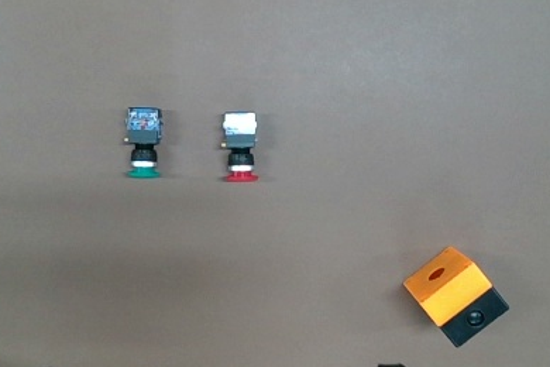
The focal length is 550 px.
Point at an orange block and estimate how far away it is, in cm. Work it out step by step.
Pixel: (451, 281)
Endpoints: (421, 305), (474, 263)
Span in the image = √((474 − 421)² + (305 − 263)²) = 68 px
Actual span ≈ 7.1 cm
Distance = focal length × actual span ÷ span in the image = 550 × 7.1 ÷ 68 = 57.4 cm
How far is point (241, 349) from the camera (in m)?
0.666
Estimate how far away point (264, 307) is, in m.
0.659
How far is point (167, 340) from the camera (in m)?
0.666
